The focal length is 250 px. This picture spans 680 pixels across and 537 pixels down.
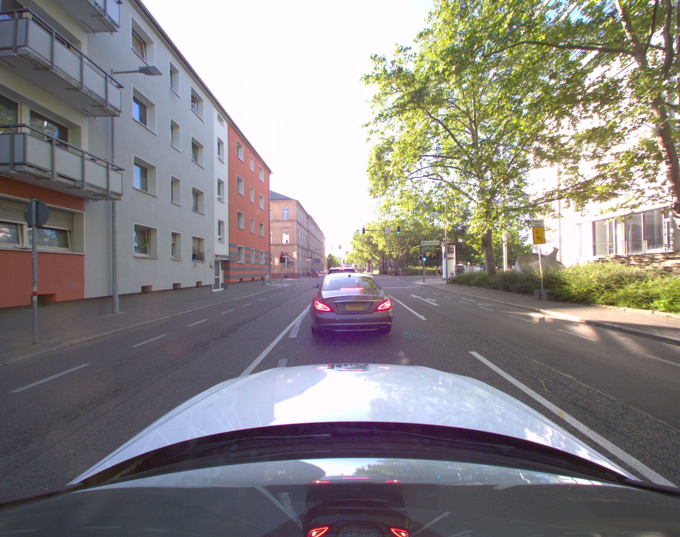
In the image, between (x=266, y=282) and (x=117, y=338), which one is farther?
(x=266, y=282)

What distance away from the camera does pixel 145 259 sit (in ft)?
35.0

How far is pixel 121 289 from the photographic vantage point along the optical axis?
9.60 m

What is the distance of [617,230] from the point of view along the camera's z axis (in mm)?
20799

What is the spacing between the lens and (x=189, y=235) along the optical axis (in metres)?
13.7

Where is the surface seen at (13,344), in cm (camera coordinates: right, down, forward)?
(-723, 166, 556)

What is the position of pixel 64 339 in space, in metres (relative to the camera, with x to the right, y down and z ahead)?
(-6.63, 1.68, 6.02)

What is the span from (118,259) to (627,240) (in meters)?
33.8

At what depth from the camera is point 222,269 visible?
18443mm

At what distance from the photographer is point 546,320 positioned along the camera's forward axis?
738 centimetres

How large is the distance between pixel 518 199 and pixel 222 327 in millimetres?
16803

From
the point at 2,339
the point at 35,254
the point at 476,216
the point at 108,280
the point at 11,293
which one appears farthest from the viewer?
the point at 476,216

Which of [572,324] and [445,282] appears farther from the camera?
[445,282]

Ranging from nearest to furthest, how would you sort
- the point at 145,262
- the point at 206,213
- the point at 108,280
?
1. the point at 108,280
2. the point at 145,262
3. the point at 206,213

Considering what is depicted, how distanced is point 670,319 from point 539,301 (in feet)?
13.3

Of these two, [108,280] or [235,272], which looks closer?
[108,280]

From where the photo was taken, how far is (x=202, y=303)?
1205cm

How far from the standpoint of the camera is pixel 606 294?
338 inches

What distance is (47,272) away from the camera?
719 centimetres

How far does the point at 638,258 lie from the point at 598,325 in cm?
1339

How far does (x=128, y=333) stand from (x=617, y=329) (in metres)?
12.5

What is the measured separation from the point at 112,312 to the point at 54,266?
2.54 metres

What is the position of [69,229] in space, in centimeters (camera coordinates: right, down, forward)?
(-882, -117, 814)
